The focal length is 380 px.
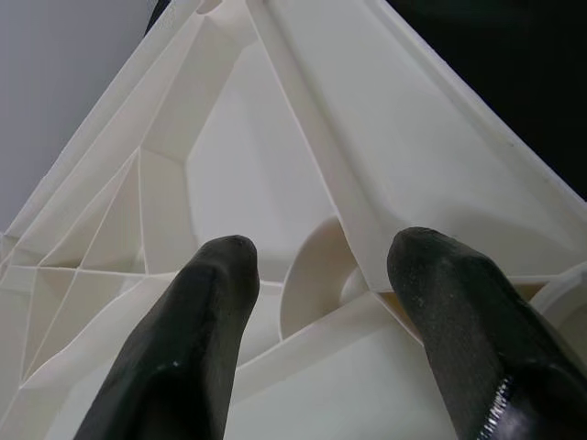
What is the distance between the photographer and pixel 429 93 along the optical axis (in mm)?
127

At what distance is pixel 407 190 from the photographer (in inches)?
4.98

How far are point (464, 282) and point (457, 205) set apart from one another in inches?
2.05

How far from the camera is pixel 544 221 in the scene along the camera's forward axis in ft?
0.319

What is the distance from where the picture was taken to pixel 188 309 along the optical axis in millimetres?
64

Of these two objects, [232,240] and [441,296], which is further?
[232,240]

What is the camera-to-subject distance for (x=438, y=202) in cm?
11.8

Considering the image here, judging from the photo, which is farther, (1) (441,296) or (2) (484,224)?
(2) (484,224)

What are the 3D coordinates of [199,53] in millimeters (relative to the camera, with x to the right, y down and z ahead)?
(-65, -110, 244)

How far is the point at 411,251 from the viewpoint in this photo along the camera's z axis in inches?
3.45

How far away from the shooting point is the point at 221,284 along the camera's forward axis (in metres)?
0.071

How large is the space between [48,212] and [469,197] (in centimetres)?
29.6

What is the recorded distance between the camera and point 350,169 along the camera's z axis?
145 millimetres

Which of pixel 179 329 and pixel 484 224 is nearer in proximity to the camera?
pixel 179 329

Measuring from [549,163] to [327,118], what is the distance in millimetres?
90

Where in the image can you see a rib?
(353, 247)

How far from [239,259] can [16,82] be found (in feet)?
1.436

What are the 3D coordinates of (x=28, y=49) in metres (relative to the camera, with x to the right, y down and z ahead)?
(-0.280, -0.176, 0.381)
